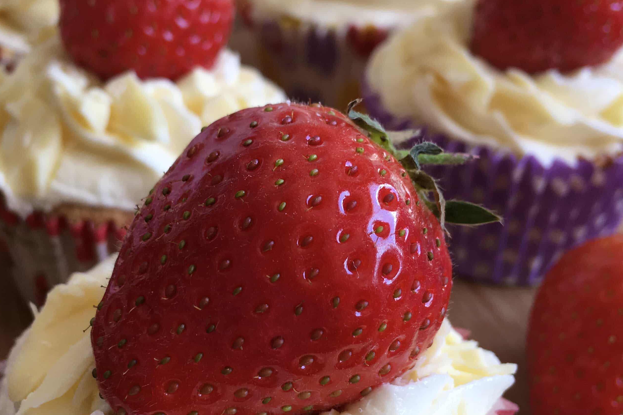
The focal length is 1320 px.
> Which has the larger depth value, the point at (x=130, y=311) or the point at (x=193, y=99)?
the point at (x=193, y=99)
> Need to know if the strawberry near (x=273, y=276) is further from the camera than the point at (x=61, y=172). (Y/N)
N
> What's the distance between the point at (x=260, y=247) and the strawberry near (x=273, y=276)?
roughly 0.4 centimeters
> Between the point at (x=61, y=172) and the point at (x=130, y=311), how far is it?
roughly 7.5 centimeters
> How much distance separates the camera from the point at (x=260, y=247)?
roughly 15.2 centimeters
